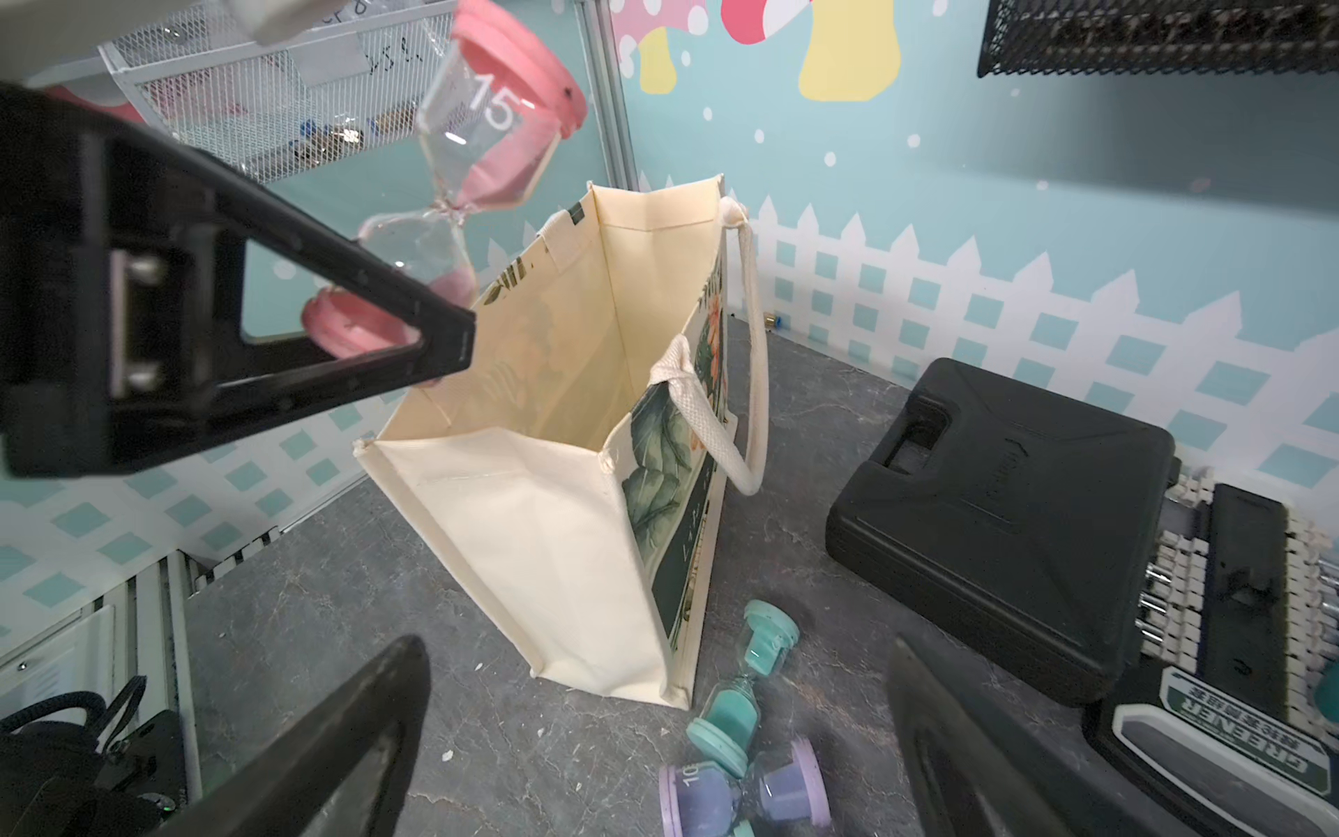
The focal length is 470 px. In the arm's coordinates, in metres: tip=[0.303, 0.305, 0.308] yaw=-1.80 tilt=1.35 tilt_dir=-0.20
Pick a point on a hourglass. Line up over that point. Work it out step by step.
Hourglass: pixel (471, 196)
Where the gripper would land: below the picture
Error right in the picture ≈ -0.051 m
Error up in the picture ≈ 0.107 m
Picture right, in the arm's axes = (cos(yaw), sin(yaw)) = (cos(-1.80), sin(-1.80)) = (-0.227, -0.974)
Picture up, in the arm's axes = (-sin(yaw), cos(yaw)) = (0.974, -0.227)
Move = error right × picture right + error up × picture up = -0.051 × (-0.227, -0.974) + 0.107 × (0.974, -0.227) = (0.116, 0.025) m
Goal = tip + move = (0.303, 0.305) + (0.116, 0.025) = (0.419, 0.330) m
Distance to move = √(0.116² + 0.025²) = 0.119 m
Already lined up (within 0.02 m)? 0.119 ≥ 0.02, so no
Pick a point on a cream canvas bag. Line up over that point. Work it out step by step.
Cream canvas bag: pixel (535, 522)
Where the gripper would land: below the picture
Error right in the picture ≈ -0.074 m
Error up in the picture ≈ 0.101 m
Picture right, in the arm's axes = (cos(yaw), sin(yaw)) = (cos(-1.80), sin(-1.80)) = (-0.227, -0.974)
Picture up, in the arm's axes = (-sin(yaw), cos(yaw)) = (0.974, -0.227)
Move = error right × picture right + error up × picture up = -0.074 × (-0.227, -0.974) + 0.101 × (0.974, -0.227) = (0.115, 0.049) m
Goal = tip + move = (0.303, 0.305) + (0.115, 0.049) = (0.418, 0.354) m
Distance to move = √(0.115² + 0.049²) = 0.125 m
Already lined up (within 0.02 m)? 0.125 ≥ 0.02, so no
